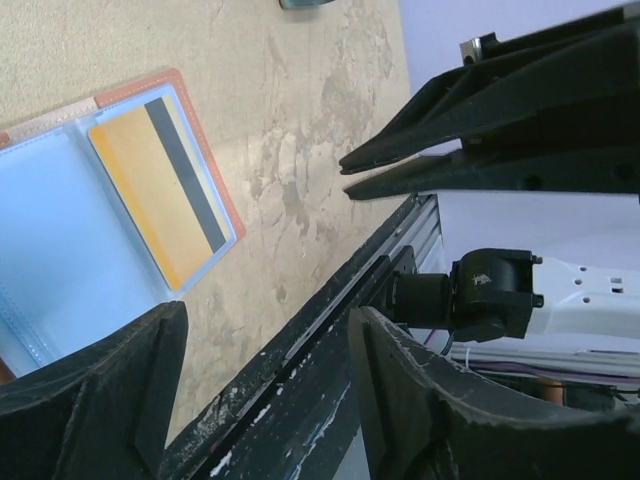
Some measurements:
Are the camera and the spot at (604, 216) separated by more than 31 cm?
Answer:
Yes
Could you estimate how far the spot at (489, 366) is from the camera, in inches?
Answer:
30.4
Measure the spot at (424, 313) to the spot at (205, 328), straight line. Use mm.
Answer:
293
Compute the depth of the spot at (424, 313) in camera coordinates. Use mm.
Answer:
476
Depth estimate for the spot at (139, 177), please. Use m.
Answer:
0.195
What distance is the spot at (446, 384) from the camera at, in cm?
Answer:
8.1
